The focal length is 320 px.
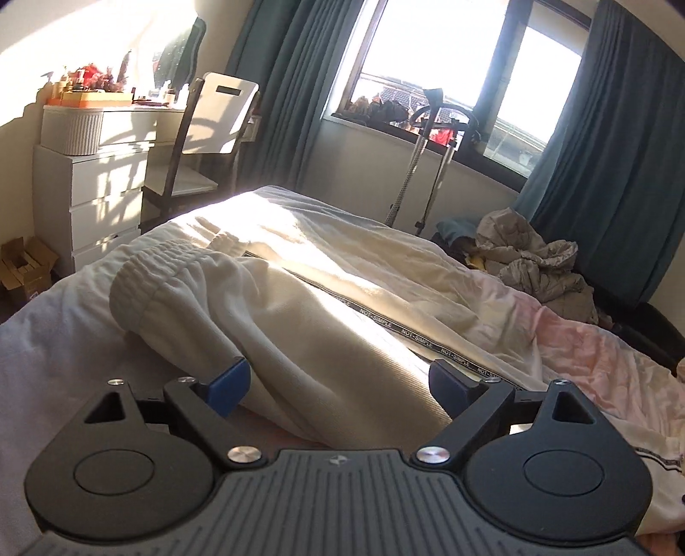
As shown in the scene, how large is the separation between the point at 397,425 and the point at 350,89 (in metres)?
1.988

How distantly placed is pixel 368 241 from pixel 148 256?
413 millimetres

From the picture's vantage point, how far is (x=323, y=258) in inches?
18.89

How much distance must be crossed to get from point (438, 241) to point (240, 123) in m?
1.097

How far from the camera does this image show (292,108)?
1.614 m

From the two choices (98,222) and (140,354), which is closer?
(140,354)

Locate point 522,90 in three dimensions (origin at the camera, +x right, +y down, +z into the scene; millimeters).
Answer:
(1086, -1155, 1398)

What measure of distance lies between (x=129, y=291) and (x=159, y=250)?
0.153 feet

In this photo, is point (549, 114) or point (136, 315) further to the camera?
point (549, 114)

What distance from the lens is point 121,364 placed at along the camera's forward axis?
197 mm

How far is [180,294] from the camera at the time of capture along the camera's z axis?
0.647 ft

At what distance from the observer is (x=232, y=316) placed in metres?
0.224

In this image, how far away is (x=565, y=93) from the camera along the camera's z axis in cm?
129.2

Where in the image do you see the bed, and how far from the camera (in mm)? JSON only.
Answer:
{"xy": [608, 355], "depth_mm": 567}

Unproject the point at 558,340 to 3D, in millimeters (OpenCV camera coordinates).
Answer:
(476, 118, 571)

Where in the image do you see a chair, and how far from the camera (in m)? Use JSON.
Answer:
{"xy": [214, 128], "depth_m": 1.137}

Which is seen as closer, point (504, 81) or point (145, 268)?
point (145, 268)

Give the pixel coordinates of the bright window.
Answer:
(433, 56)

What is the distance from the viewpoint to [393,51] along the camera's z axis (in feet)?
5.155

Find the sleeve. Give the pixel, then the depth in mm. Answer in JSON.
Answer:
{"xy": [240, 308], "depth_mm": 237}

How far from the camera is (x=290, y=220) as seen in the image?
1.736 feet
